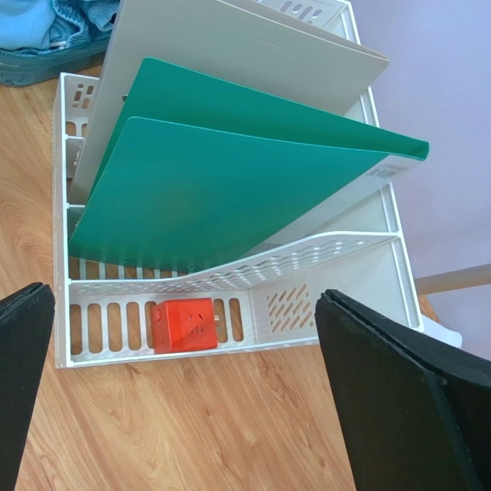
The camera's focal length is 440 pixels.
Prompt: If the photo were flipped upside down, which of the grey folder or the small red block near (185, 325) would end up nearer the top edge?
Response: the small red block

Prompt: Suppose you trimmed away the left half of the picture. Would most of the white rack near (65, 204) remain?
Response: no

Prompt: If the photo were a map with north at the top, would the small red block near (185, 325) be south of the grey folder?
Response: yes

